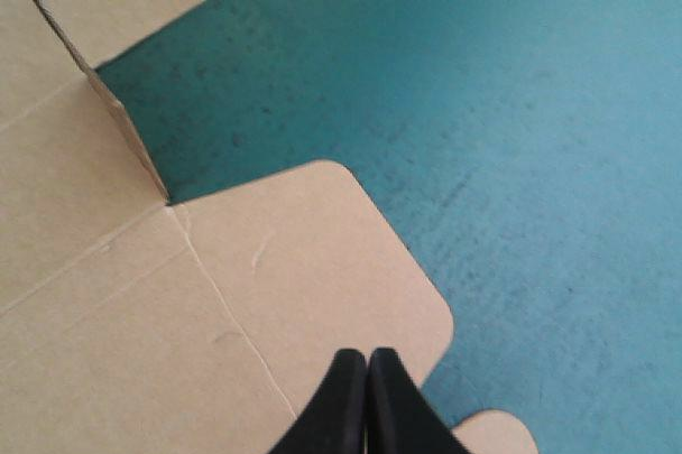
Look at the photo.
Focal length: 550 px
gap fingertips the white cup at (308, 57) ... not visible
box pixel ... (304, 270)
